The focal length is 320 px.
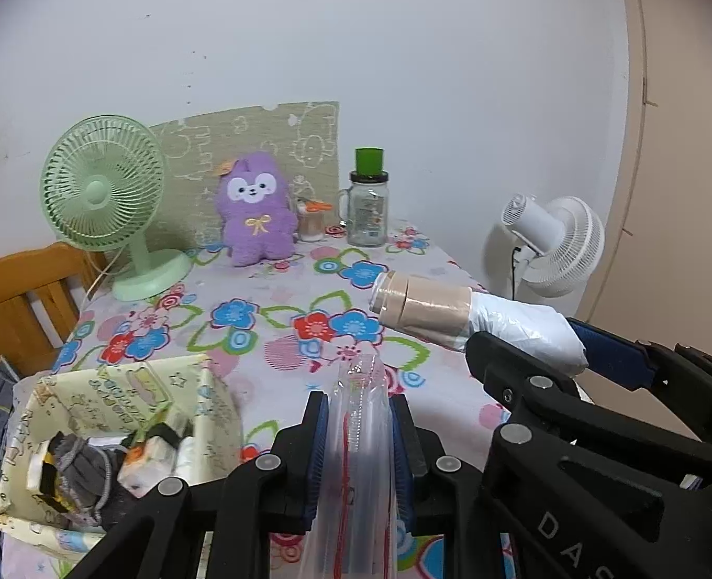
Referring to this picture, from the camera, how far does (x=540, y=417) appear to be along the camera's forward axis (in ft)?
0.22

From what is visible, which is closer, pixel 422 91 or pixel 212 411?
pixel 212 411

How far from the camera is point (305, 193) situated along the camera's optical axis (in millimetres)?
681

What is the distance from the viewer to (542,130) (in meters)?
0.75

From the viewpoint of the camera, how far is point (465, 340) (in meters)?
0.12

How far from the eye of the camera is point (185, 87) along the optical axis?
477mm

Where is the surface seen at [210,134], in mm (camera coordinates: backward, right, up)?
(-549, -289, 319)

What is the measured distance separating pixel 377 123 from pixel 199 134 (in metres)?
0.38

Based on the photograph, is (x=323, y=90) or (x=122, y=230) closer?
(x=122, y=230)

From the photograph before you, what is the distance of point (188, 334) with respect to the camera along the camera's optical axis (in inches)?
15.77

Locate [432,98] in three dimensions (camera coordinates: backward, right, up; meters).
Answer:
(-0.640, 0.175, 0.448)

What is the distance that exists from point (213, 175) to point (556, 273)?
0.81 meters

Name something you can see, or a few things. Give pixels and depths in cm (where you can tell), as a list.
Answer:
- clear plastic bag (358,503)
- storage box (204,424): 17.7 cm
- green-capped glass jar (367,203)
- green desk fan (102,196): 33.9 cm
- white fan (557,238): 69.9 cm

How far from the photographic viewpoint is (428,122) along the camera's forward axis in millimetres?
670

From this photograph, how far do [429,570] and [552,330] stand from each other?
7.69 inches

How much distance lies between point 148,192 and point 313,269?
0.31m

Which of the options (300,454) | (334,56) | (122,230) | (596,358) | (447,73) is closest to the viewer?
(300,454)

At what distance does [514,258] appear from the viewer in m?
0.76
